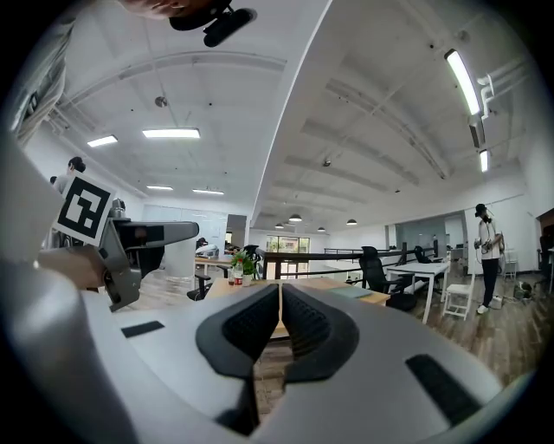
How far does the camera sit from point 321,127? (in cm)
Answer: 254.3
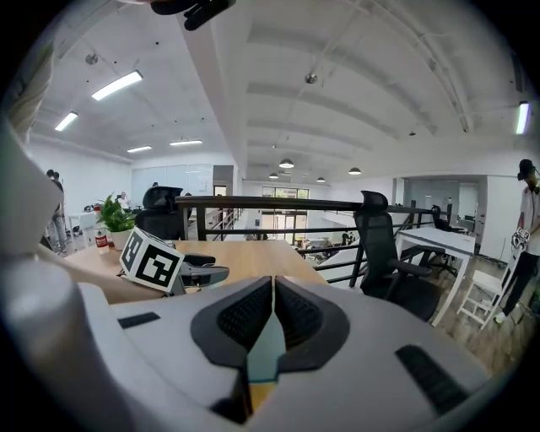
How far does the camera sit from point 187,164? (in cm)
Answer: 469.1
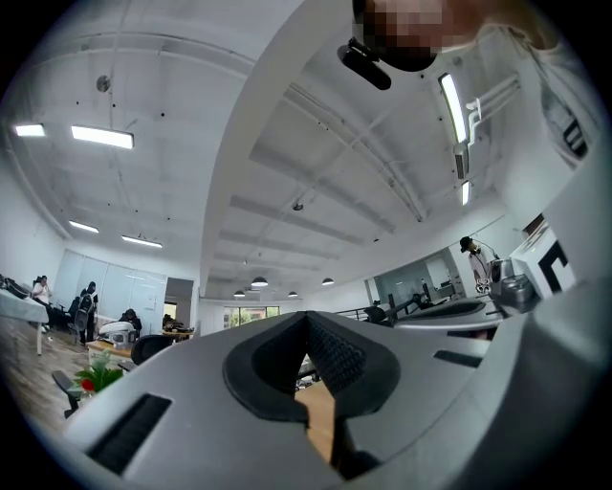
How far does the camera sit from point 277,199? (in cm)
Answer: 349.1
